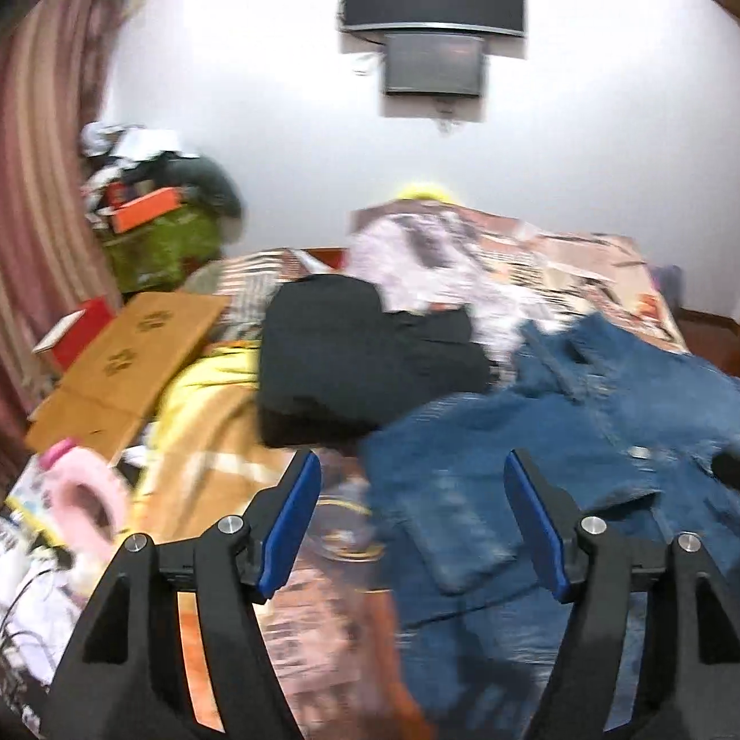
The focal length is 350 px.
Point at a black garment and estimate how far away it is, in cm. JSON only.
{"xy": [343, 368], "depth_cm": 36.3}
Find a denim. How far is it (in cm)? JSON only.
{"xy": [625, 422], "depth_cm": 31.4}
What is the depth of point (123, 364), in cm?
51.7
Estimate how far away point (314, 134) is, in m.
1.200
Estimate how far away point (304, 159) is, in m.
1.272
